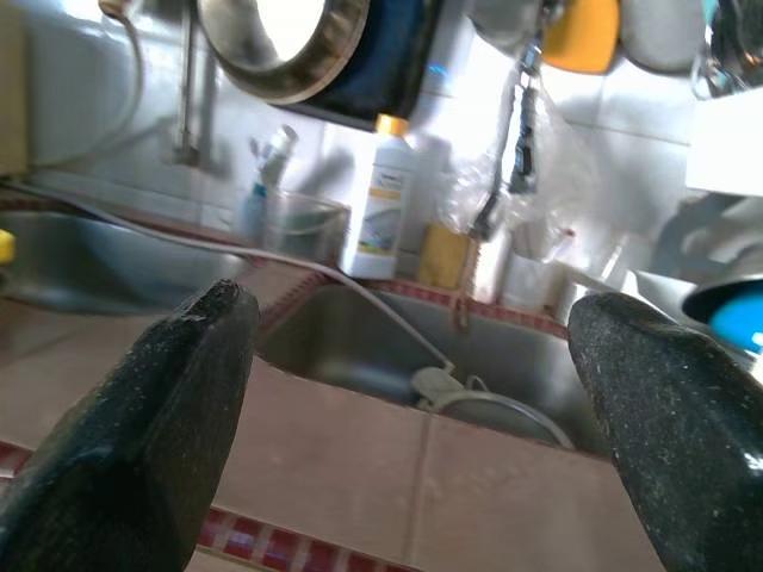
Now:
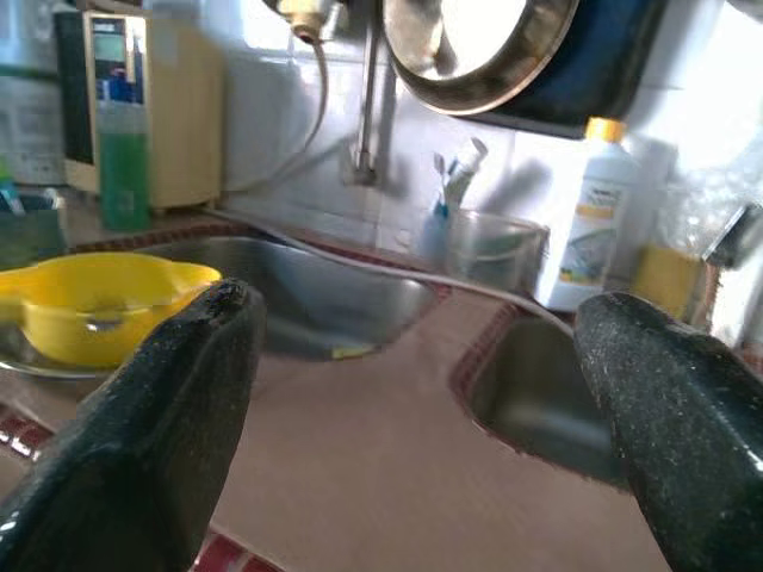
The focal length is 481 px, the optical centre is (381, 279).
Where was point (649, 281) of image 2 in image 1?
[433, 253]
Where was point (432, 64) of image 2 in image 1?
[245, 54]
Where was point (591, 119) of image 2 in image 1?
[380, 115]
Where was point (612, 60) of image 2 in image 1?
[396, 67]
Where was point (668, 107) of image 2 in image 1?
[444, 111]
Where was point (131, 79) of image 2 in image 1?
out of view
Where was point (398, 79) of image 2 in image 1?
[217, 65]
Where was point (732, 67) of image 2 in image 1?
[484, 83]
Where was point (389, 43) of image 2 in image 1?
[205, 29]
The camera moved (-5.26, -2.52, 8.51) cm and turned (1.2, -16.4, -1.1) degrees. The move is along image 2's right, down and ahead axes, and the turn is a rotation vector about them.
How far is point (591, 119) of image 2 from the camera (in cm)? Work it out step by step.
Match in image 1: (380, 115)
Lens distortion: small
Corrected for the turn = (380, 115) rotated by (-1.2, 16.4, 1.1) degrees = (524, 121)
Disparity in x = 524 − 591 = -67 px
Pixels from centre = 524 − 381 = 143 px
Depth = (focal length × move right − pixels from centre × move ahead) / disparity = (481 × (-5.26) − 143 × 8.51) / (-67) = (-2530.06 − 1216.93) / (-67) = -3746.99 / (-67) = 55.9 cm
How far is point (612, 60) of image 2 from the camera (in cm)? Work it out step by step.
Match in image 1: (396, 67)
Lens distortion: small
Corrected for the turn = (396, 67) rotated by (-1.2, 16.4, 1.1) degrees = (542, 70)
Disparity in x = 542 − 612 = -70 px
Pixels from centre = 542 − 381 = 161 px
Depth = (focal length × move right − pixels from centre × move ahead) / disparity = (481 × (-5.26) − 161 × 8.51) / (-70) = (-2530.06 − 1370.11) / (-70) = -3900.17 / (-70) = 55.7 cm
